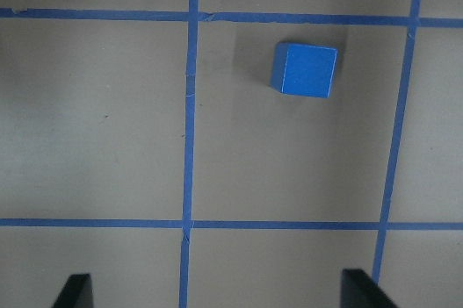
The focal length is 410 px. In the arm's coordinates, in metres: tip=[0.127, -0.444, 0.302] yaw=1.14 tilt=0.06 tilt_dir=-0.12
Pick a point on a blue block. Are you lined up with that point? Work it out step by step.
Blue block: pixel (303, 67)
Spot straight below the gripper: (189, 139)
Gap right in the picture: about 0.112 m
Gap up in the picture: about 0.079 m
Picture right, in the arm's axes = (cos(yaw), sin(yaw)) = (cos(1.14), sin(1.14)) = (0.418, 0.909)
Picture up, in the arm's axes = (-sin(yaw), cos(yaw)) = (-0.909, 0.418)
Move = gap right * picture right + gap up * picture up = 0.112 * (0.418, 0.909) + 0.079 * (-0.909, 0.418) = (-0.025, 0.135) m
Goal = tip + move = (0.127, -0.444) + (-0.025, 0.135) = (0.102, -0.309) m
Distance to move = sqrt((-0.025)^2 + 0.135^2) = 0.137 m
Lined up (within 0.02 m)? 0.137 >= 0.02, so no
